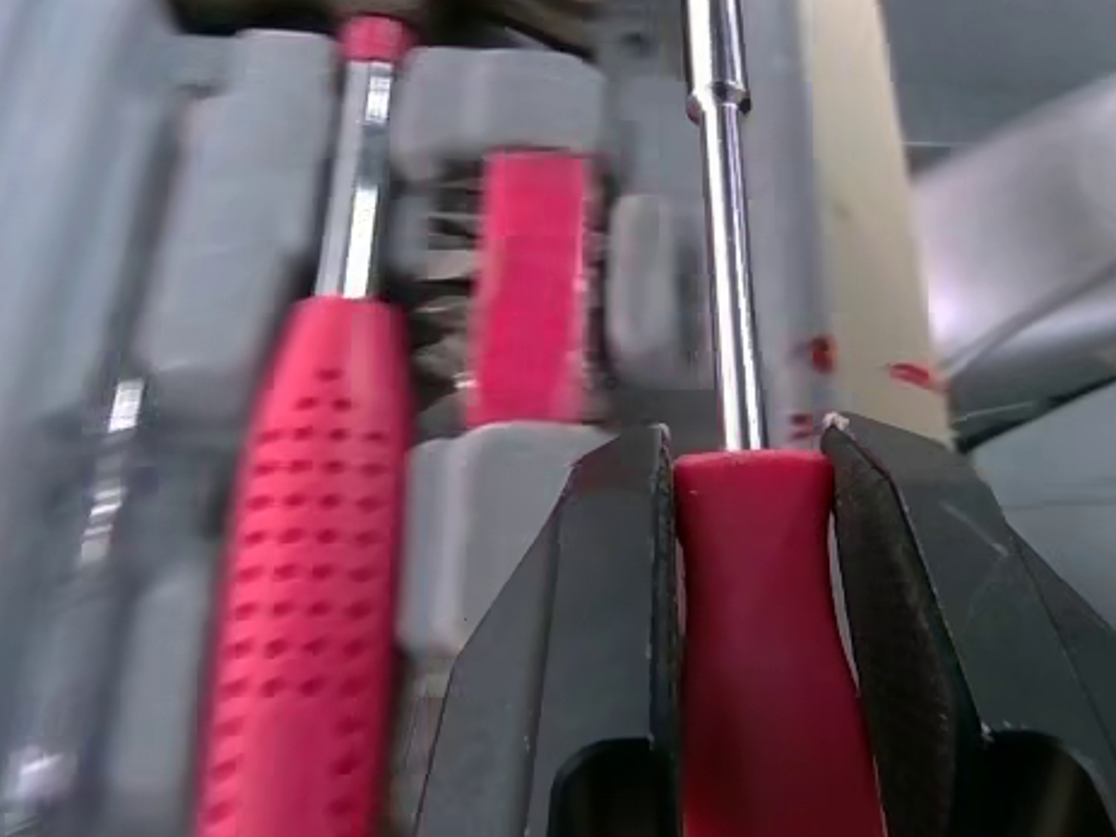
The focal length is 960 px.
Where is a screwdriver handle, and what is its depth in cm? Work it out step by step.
Location: (292, 778)
Endpoints: (223, 608), (393, 624)
Span in pixels = √((393 − 223)² + (624 − 608)²) = 171 px
Real span ≈ 2.2 cm
Depth = focal length × real span ÷ span in pixels = 960 × 2.2 ÷ 171 = 12.4 cm
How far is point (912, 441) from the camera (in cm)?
8.9
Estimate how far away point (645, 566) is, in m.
0.072
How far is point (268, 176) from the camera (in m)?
0.148
